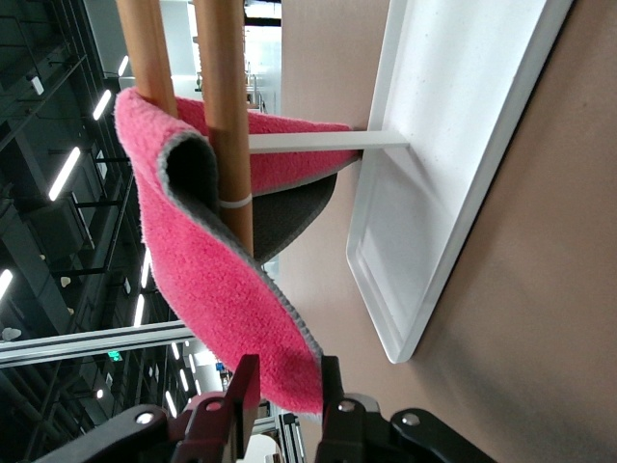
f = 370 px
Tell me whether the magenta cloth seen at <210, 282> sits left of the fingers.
yes

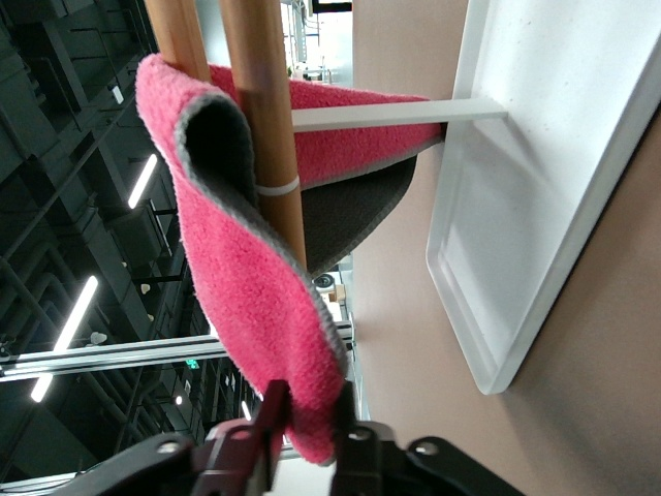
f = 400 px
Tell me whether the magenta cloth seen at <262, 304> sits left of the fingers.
yes

